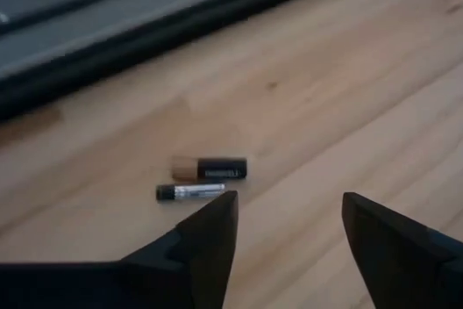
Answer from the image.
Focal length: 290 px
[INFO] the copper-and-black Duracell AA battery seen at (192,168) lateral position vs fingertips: 57 mm left
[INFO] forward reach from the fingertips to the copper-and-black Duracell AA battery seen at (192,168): 74 mm
